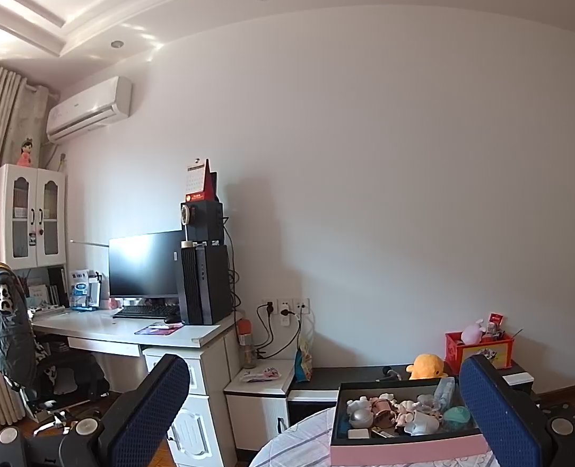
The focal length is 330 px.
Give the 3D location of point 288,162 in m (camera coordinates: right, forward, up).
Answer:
(0.003, 1.748, 0.385)

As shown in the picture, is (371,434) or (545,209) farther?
(545,209)

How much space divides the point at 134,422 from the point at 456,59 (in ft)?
7.052

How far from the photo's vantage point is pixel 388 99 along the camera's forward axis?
1658mm

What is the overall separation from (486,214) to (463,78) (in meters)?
0.829

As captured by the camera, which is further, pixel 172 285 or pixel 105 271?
pixel 105 271

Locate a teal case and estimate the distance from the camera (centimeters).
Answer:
(458, 415), 48.6 centimeters

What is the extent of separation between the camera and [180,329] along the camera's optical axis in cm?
138.9

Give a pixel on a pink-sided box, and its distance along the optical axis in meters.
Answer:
[404,453], 0.422 meters

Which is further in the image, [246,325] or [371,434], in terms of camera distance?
[246,325]

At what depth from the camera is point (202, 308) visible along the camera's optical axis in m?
1.454

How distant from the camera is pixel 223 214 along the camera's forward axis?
1803mm

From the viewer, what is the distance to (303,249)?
1.707m

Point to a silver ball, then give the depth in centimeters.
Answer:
(360, 417), 54.5 centimeters

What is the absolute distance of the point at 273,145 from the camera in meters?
1.771

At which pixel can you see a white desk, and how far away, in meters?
(128, 330), 1.418 meters

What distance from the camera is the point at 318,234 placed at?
1.695 meters

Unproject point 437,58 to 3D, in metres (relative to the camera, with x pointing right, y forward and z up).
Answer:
(0.858, 1.605, 1.074)

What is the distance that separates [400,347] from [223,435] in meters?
1.012

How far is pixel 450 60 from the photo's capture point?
158.9cm

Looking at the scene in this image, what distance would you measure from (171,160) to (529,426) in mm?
2065
